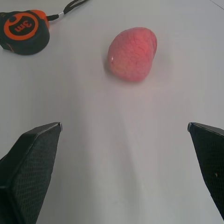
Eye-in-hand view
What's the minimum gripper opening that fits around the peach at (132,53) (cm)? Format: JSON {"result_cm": 5}
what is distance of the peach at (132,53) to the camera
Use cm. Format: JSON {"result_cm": 20}
